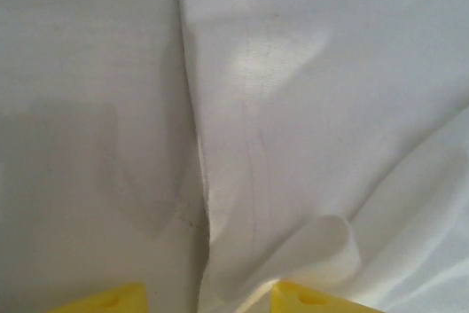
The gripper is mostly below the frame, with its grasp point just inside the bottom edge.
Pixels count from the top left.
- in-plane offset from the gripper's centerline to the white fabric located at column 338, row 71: 1.7 inches to the right, then 2.0 inches up
